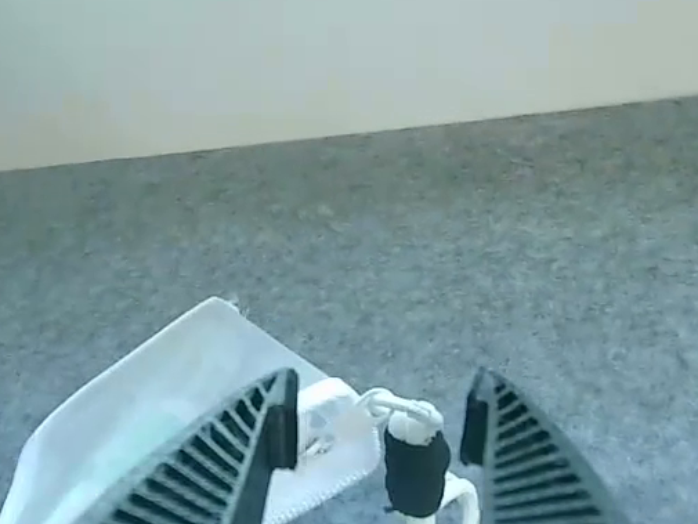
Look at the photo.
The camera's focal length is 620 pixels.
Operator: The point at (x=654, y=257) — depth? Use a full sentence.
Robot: From where the picture was taken, the point at (x=654, y=257) is about 12.9 in away.
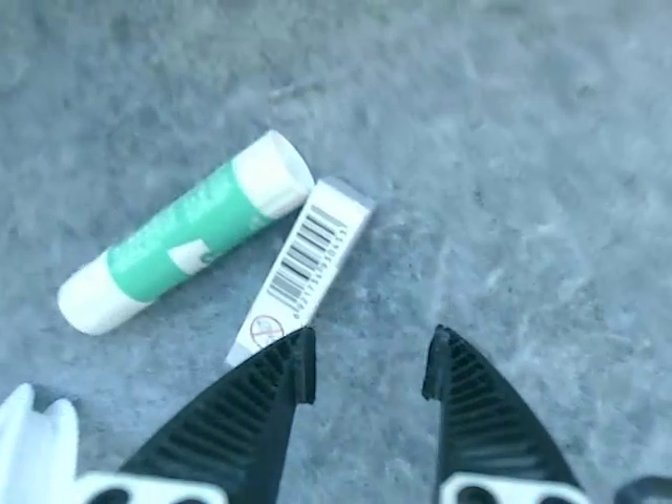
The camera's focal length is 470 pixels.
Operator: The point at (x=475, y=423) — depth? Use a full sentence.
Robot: From where the picture was taken, the point at (x=475, y=423) is about 3.6 in away.
